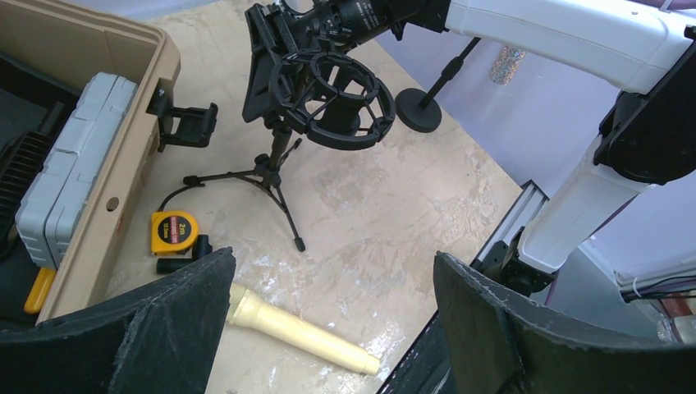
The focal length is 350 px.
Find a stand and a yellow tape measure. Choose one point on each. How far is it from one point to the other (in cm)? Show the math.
Stand: at (267, 168), depth ≈ 48.7 cm
Yellow tape measure: at (175, 226), depth ≈ 45.8 cm
Difference across the image ≈ 13.8 cm
Depth difference = 48.7 - 45.8 = 2.9 cm
Distance = sqrt(difference across the image^2 + depth difference^2) = sqrt(13.8^2 + 2.9^2) = 14.1 cm
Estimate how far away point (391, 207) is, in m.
0.626
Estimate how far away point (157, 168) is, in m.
0.502
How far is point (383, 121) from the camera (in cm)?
26.0
